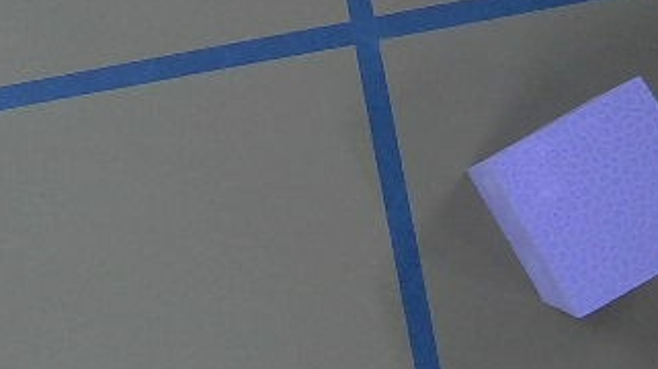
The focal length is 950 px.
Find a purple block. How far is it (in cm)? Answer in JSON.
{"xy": [601, 199], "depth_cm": 32.3}
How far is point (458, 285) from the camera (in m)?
0.386
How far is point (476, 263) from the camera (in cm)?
38.6
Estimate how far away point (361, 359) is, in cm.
38.7
